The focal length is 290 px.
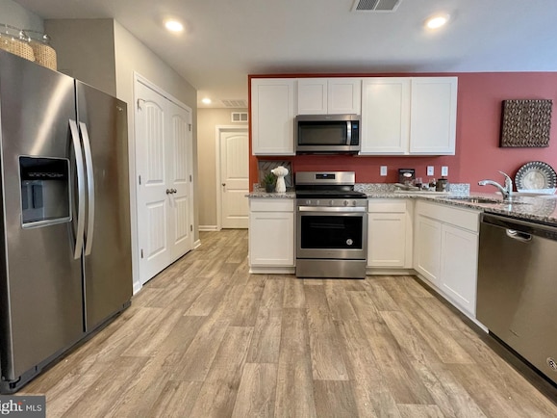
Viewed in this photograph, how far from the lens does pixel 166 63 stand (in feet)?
11.2

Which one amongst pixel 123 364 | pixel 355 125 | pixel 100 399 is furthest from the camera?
pixel 355 125

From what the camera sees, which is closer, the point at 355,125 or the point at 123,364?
the point at 123,364

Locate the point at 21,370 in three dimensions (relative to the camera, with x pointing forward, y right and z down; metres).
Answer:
(1.49, -1.28, 0.80)

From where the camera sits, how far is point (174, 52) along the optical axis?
311 cm

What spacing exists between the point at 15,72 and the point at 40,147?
1.18ft

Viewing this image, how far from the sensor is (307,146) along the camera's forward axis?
133 inches

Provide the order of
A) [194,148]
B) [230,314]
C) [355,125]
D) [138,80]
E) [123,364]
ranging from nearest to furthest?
[123,364], [230,314], [138,80], [355,125], [194,148]

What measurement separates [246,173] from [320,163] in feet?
8.21

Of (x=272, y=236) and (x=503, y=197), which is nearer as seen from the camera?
(x=503, y=197)

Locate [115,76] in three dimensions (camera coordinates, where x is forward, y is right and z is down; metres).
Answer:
(2.49, -1.37, -1.11)

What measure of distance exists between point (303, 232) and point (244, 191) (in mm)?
3103

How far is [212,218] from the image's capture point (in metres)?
5.98

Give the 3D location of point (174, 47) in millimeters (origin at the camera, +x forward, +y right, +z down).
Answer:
(2991, -1052, -1636)

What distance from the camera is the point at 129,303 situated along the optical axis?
2.45 meters

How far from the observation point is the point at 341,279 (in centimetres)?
315

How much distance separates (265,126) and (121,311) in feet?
7.77

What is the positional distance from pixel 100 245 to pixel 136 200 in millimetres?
873

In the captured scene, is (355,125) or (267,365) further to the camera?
(355,125)

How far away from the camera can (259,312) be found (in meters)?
2.36

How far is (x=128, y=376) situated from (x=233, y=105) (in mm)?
4815

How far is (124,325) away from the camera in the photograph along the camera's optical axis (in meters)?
2.17

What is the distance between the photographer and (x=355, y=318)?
2.23 m
